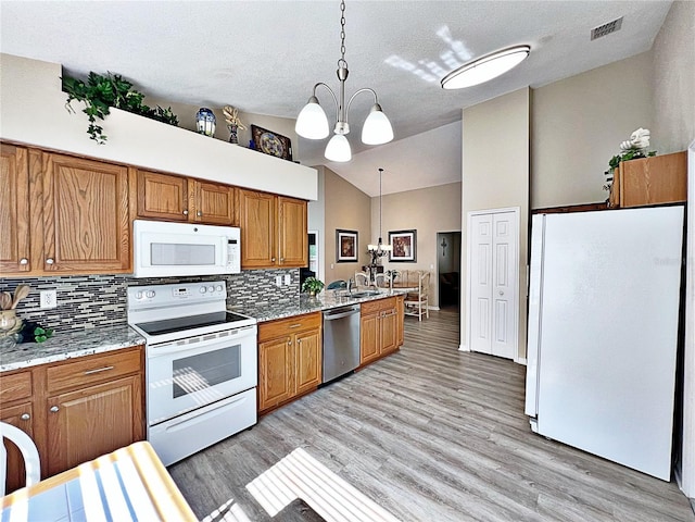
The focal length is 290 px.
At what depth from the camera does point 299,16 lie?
2.07 metres

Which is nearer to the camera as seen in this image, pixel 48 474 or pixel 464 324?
pixel 48 474

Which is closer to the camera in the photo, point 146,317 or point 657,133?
point 146,317

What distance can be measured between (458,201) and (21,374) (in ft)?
25.4

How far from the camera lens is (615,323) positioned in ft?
6.60

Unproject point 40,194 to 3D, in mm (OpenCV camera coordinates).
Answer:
(-1906, -415, 1825)

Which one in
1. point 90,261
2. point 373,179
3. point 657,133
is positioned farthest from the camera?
point 373,179

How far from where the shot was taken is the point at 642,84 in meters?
3.17

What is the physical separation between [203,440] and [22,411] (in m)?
1.04

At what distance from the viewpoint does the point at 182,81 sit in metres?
2.50

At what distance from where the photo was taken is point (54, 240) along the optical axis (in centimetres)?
187

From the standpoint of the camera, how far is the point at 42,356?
5.23 ft

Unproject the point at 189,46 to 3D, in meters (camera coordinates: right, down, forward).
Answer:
(-1.17, -1.58, 2.17)

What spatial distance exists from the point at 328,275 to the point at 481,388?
5.43m

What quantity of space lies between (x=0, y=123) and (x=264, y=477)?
2641 mm

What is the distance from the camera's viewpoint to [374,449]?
2205mm

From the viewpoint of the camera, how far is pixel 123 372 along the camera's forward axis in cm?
185

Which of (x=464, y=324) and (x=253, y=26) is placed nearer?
(x=253, y=26)

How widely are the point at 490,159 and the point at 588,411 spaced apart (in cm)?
323

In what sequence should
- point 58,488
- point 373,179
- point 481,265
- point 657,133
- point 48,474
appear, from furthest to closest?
point 373,179 > point 481,265 > point 657,133 > point 48,474 > point 58,488

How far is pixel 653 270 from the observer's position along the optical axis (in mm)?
1897

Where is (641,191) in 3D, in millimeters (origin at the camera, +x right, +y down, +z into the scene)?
(2037, -478, 2037)

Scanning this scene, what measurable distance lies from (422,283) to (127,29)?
707cm
